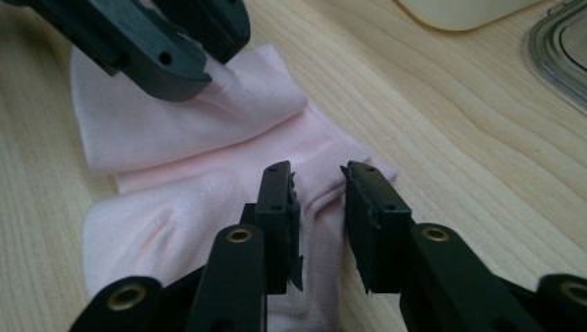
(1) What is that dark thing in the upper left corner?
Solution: Part of another black robot gripper
(2) Say which is nearer to the lens: the point at [206, 201] or the surface at [465, 51].
Solution: The point at [206, 201]
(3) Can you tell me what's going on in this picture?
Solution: Black gripper jaws are close around part of a folded pale pink cloth on a light wood-grain surface, with another black gripper at the upper left and parts of two other objects at the upper right.
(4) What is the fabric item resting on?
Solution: It is lying on a surface with a light wood grain.
(5) Which of the two, the surface at [362, 237] or the surface at [558, 161], is further from the camera?
Solution: The surface at [558, 161]
